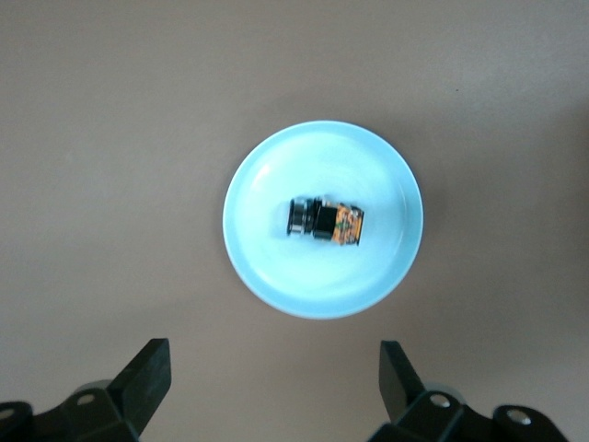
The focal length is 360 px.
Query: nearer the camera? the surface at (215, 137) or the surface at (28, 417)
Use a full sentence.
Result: Out of the surface at (215, 137) and the surface at (28, 417), closest to the camera is the surface at (28, 417).
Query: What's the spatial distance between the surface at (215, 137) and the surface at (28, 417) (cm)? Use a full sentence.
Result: Between the surface at (215, 137) and the surface at (28, 417), the distance is 27.1 cm.
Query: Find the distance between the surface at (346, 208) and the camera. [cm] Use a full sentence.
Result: From where the picture was taken, the surface at (346, 208) is about 31.9 cm away.
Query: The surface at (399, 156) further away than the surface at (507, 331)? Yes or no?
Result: No.
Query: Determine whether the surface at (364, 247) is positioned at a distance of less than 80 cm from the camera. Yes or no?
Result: Yes.
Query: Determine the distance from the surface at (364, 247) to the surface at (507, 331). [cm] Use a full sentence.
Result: The surface at (364, 247) and the surface at (507, 331) are 18.1 cm apart.
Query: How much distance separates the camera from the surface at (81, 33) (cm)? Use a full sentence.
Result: From where the picture was taken, the surface at (81, 33) is about 31.4 cm away.
